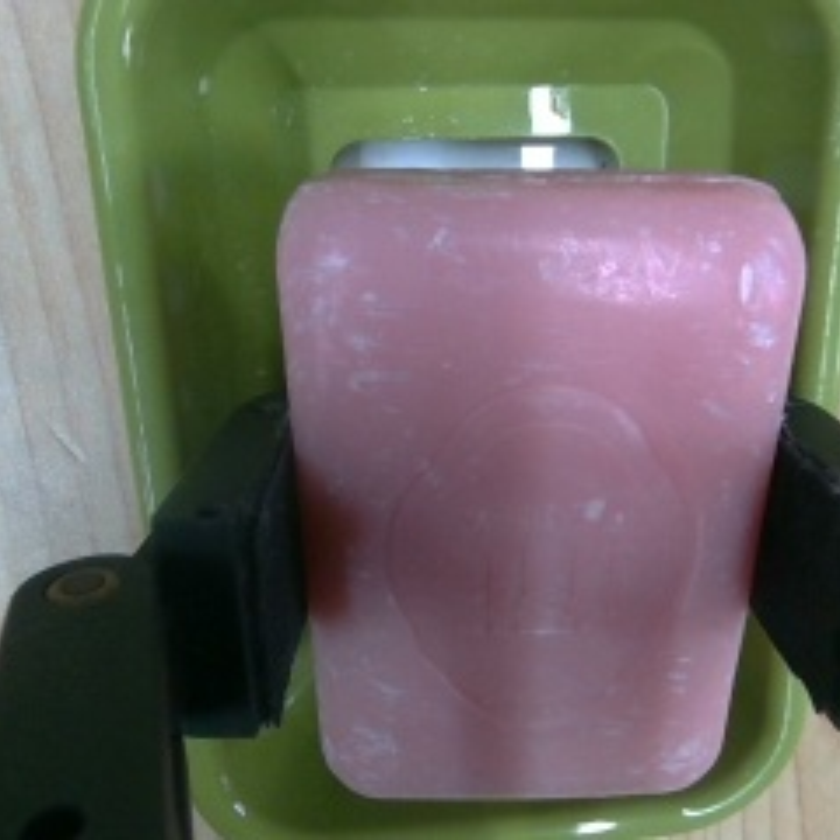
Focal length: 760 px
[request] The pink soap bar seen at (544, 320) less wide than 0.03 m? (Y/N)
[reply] N
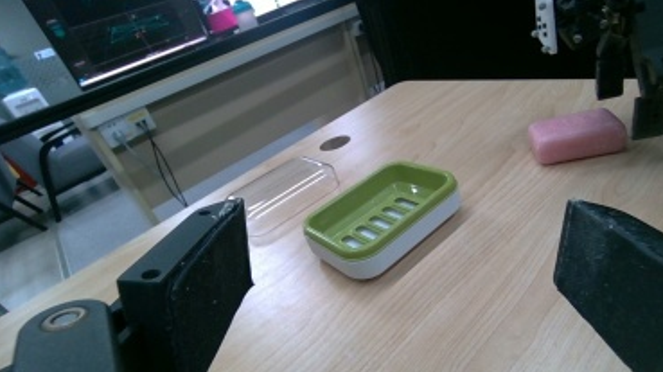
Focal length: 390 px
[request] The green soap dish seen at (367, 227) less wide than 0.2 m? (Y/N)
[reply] Y
